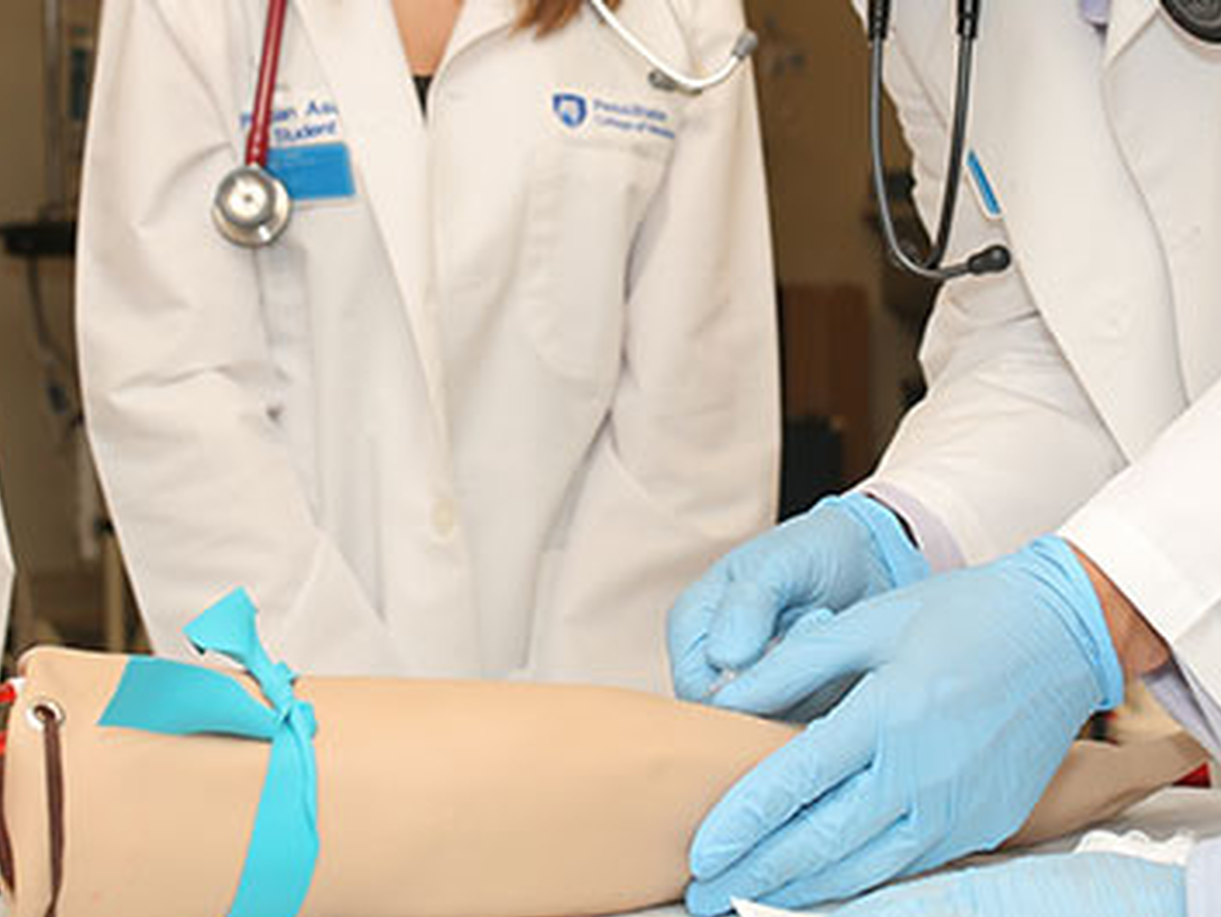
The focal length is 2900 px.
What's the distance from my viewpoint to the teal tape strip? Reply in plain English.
I'd say 44.9 inches.
